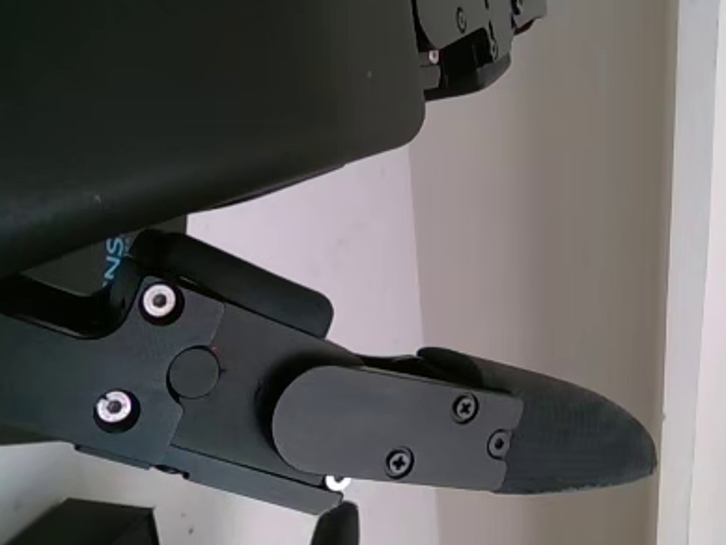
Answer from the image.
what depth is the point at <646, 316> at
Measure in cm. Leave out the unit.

54.0

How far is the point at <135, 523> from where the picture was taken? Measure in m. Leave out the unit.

0.237

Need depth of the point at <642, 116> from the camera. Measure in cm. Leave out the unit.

49.6

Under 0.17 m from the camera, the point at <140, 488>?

no

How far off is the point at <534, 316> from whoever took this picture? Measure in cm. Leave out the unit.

57.7

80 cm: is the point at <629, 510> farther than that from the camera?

no

